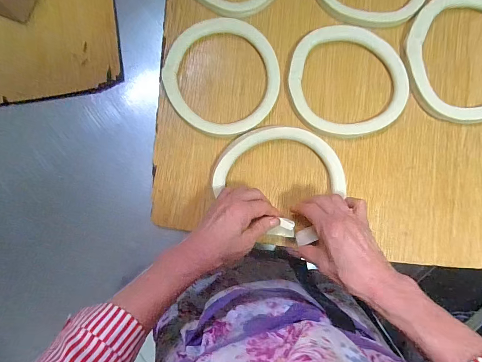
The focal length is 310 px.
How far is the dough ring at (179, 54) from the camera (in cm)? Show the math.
Edge pixels: (160, 76), (280, 76)
Actual size ≈ 17.5 cm
Apparent size = 280 - 160 = 120 px
Depth = focal length · actual size / apparent size = 310 · 17.5 / 120 = 45.2 cm
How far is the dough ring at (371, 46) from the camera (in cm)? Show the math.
Edge pixels: (287, 80), (409, 80)
Actual size ≈ 17.9 cm
Apparent size = 409 - 287 = 122 px
Depth = focal length · actual size / apparent size = 310 · 17.9 / 122 = 45.5 cm
